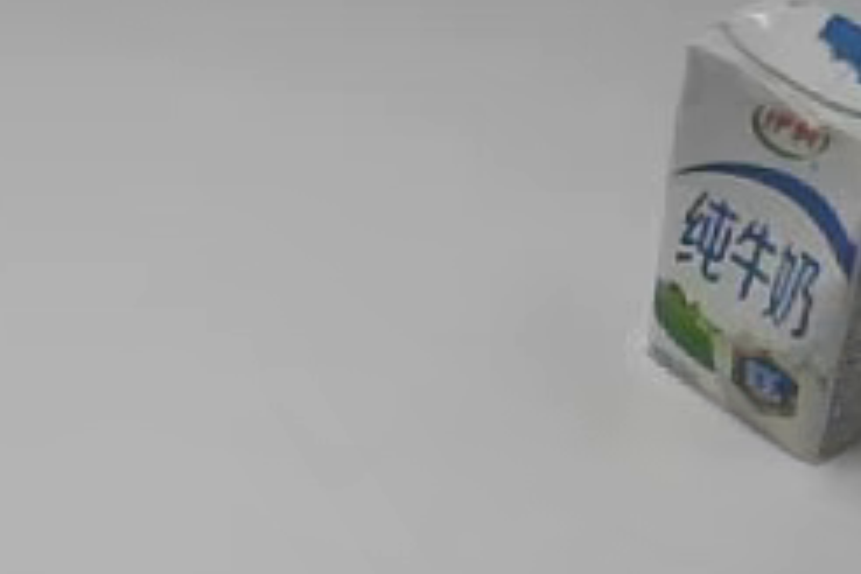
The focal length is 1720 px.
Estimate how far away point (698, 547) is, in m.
0.450
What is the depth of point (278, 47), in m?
0.635
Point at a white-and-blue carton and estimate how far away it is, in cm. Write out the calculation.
Position in the image: (803, 232)
Opposite edges: (742, 417), (853, 20)
Apparent span = sqrt((853 - 742)^2 + (417 - 20)^2) = 412 px
True span: about 10.7 cm
Distance = focal length * true span / apparent span = 1720 * 10.7 / 412 = 44.7 cm
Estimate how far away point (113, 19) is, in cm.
65.8
